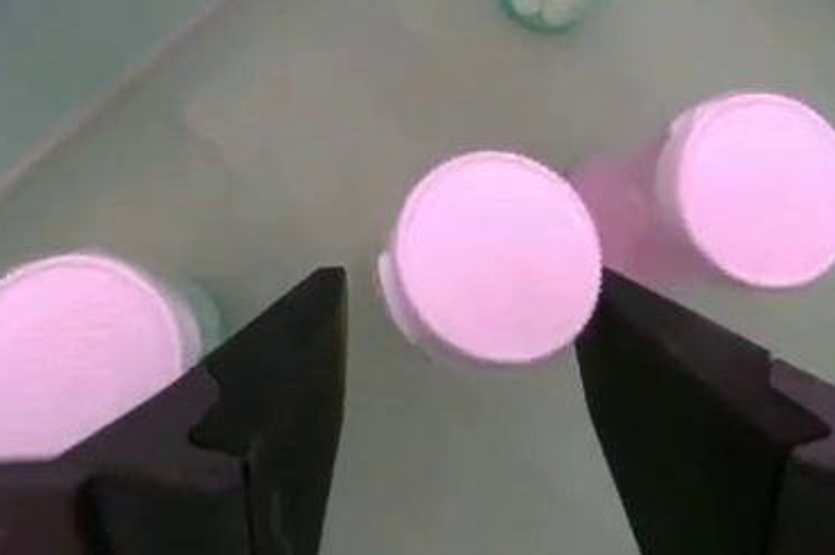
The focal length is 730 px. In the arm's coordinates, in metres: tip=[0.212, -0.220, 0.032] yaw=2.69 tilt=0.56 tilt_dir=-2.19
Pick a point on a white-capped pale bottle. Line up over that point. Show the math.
White-capped pale bottle: at (488, 253)
Going straight down, the gripper lands at: (474, 306)
Error right in the picture: about -0.004 m
Error up in the picture: about 0.005 m
Picture right, in the arm's axes = (cos(yaw), sin(yaw)) = (cos(2.69), sin(2.69)) = (-0.900, 0.436)
Picture up, in the arm's axes = (-sin(yaw), cos(yaw)) = (-0.436, -0.900)
Move = error right * picture right + error up * picture up = -0.004 * (-0.900, 0.436) + 0.005 * (-0.436, -0.900) = (0.001, -0.006) m
New position = tip + move = (0.212, -0.220) + (0.001, -0.006) = (0.213, -0.226) m
Distance to move = sqrt(0.001^2 + (-0.006)^2) = 0.006 m
Lined up already (within 0.02 m)? 0.006 < 0.02, so yes
